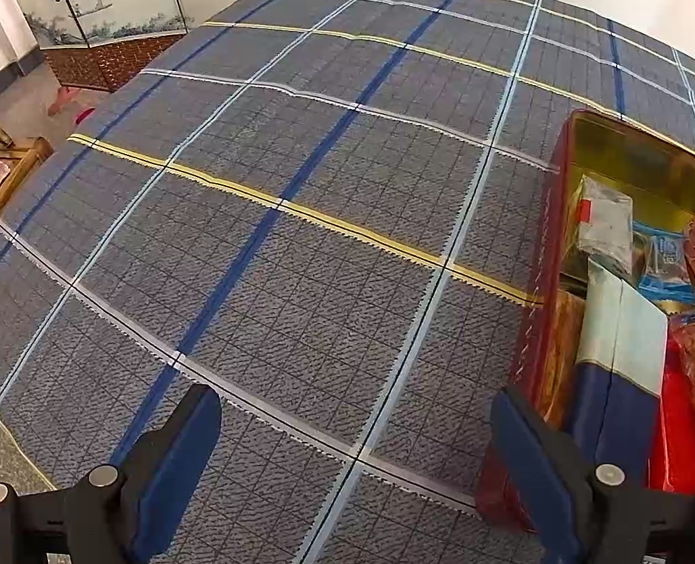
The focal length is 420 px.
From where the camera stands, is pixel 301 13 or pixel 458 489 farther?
pixel 301 13

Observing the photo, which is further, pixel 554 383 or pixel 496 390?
pixel 496 390

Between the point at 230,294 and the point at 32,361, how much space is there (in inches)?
5.58

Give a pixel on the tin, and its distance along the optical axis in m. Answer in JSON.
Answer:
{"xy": [656, 152], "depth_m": 0.210}

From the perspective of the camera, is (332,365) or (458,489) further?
(332,365)

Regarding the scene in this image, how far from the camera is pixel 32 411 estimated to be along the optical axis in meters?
0.186

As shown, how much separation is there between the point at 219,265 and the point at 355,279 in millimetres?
78

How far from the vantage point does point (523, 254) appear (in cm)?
22.2

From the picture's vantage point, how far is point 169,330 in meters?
0.210

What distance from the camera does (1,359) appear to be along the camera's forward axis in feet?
0.668

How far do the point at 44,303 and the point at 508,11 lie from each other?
547mm

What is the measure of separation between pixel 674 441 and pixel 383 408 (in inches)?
5.88

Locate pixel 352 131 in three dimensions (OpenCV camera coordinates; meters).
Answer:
(0.003, -0.107, 0.281)

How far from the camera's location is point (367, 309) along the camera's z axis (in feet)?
0.692

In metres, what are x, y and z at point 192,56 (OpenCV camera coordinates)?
(-0.164, -0.236, 0.368)

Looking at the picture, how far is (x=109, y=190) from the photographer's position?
10.69 inches

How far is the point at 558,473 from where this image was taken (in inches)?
2.77

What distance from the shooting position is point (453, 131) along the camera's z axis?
10.90 inches
